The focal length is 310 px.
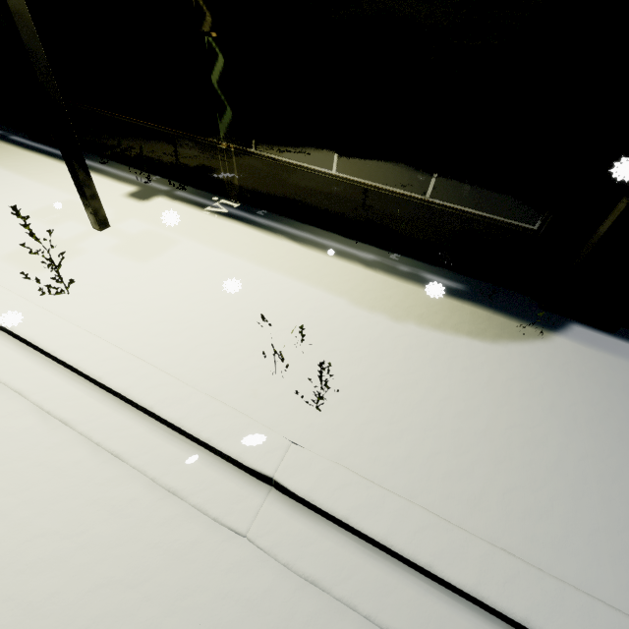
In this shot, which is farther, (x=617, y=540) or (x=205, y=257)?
(x=205, y=257)

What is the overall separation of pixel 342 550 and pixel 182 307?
9.84 ft

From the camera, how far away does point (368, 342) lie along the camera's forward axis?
373 centimetres

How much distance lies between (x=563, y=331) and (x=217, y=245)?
5.07 meters

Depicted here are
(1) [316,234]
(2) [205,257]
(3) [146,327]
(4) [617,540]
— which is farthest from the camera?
(1) [316,234]

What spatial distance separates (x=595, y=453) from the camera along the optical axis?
2.98 metres

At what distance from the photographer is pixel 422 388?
3.32 meters

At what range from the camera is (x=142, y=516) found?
2.50 meters

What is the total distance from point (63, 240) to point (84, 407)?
2923 mm

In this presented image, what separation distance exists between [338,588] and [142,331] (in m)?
3.01

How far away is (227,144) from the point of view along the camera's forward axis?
5.48m

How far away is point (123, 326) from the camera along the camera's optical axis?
3.53m

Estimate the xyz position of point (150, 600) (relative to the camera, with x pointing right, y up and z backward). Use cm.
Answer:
(-112, -196, -216)

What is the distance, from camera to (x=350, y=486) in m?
2.52

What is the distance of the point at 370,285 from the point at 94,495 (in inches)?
148

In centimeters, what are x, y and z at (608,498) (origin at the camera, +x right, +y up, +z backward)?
(252, -158, -269)

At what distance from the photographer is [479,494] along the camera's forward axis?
8.57 ft

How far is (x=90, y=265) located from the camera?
13.9ft

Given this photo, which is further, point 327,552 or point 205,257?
point 205,257

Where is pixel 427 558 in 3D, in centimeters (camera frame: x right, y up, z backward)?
(80, -174, -224)

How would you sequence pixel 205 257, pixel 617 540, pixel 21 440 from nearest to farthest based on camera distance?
pixel 617 540, pixel 21 440, pixel 205 257

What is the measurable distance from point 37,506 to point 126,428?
770 millimetres
